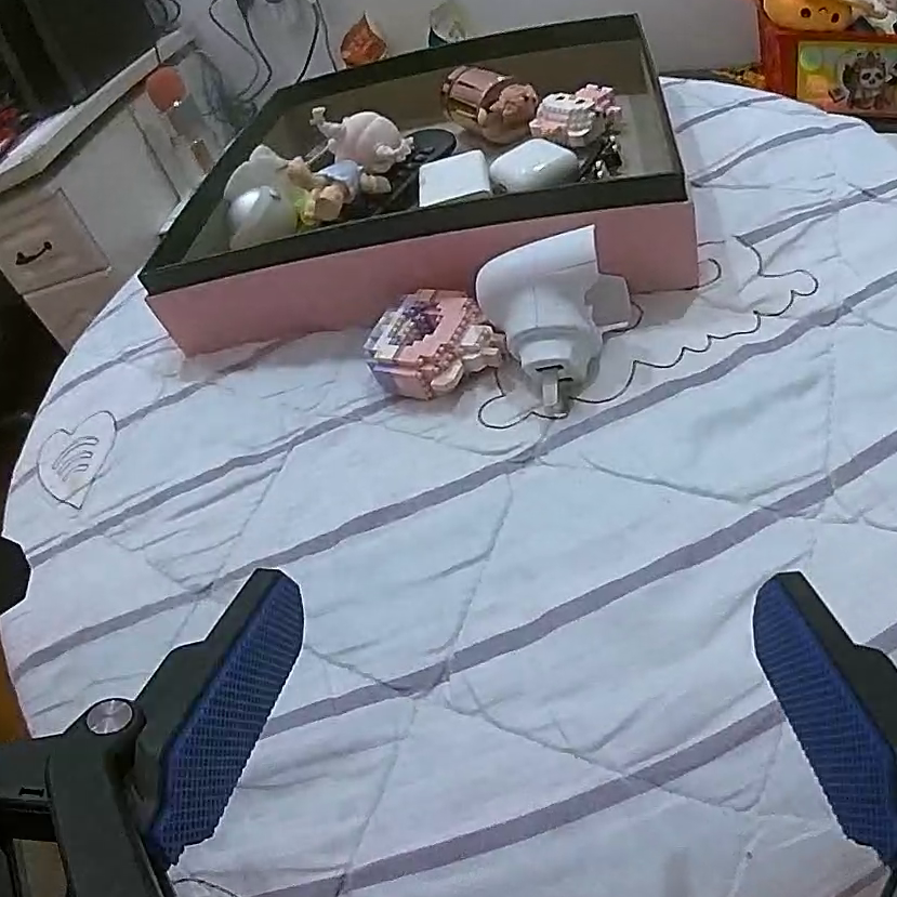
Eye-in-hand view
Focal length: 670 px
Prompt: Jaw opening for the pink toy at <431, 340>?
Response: 0.053 m

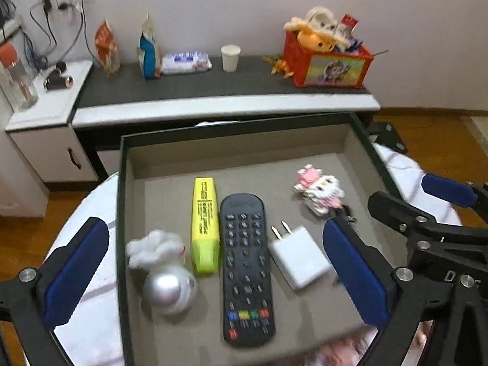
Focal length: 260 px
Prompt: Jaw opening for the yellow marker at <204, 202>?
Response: 0.026 m

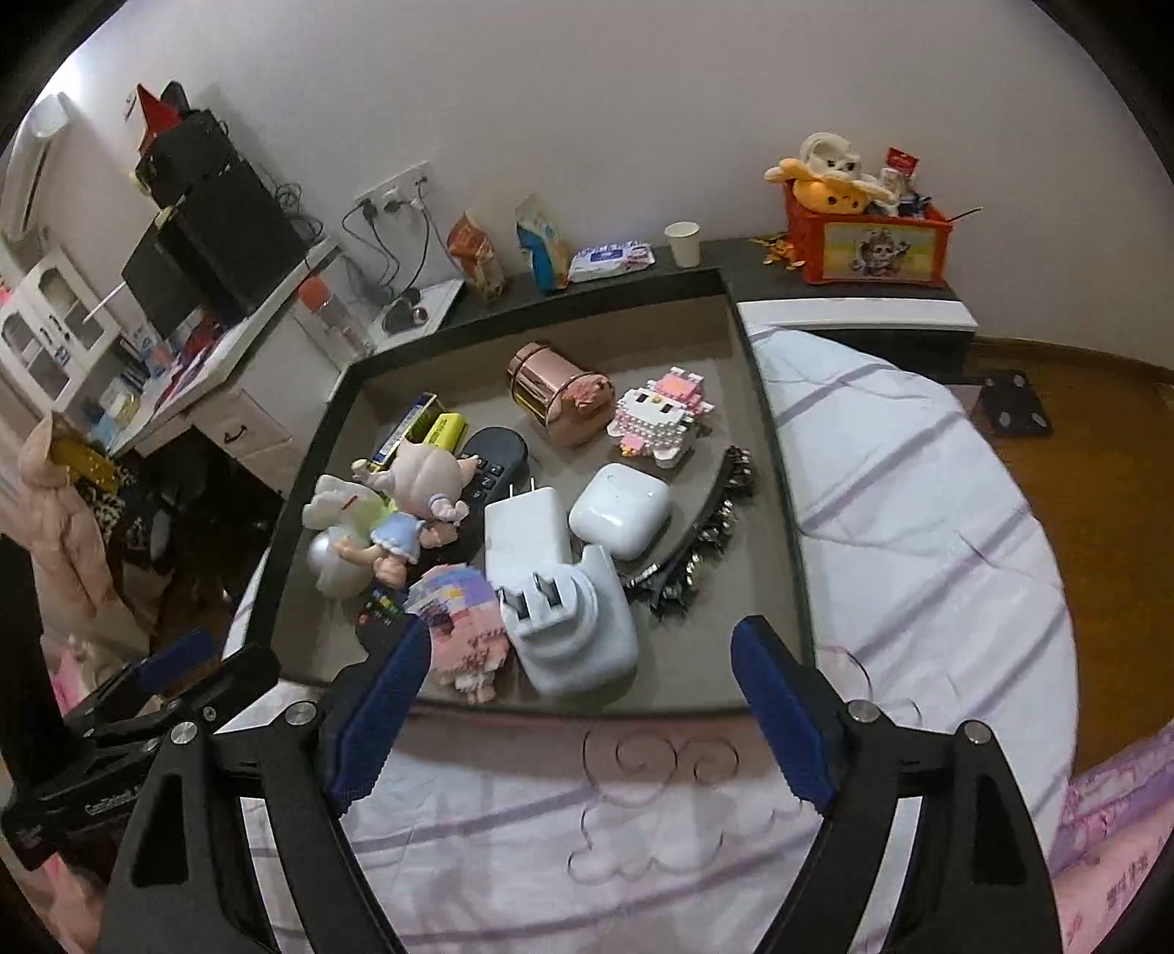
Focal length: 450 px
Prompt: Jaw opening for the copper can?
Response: 0.037 m

